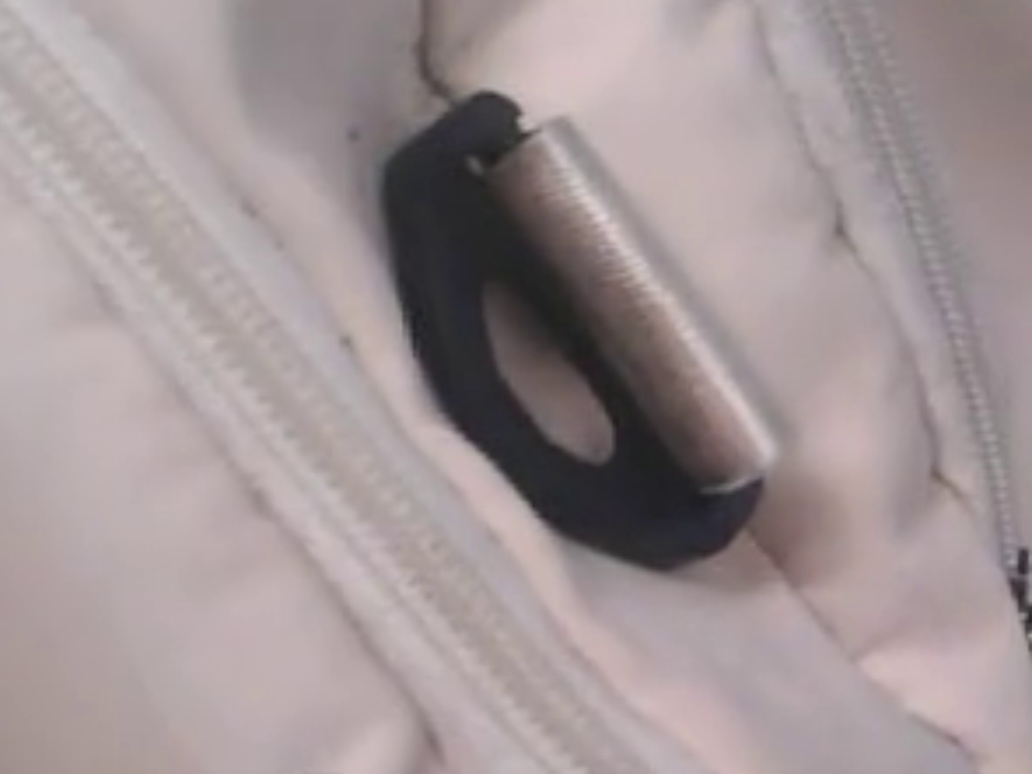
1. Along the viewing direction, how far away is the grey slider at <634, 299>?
I'd say 16.9 cm.
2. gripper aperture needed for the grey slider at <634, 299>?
Roughly 1.1 cm.
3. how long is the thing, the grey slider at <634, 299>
It's about 4.1 cm long.
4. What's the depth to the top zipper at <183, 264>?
About 13.5 cm.
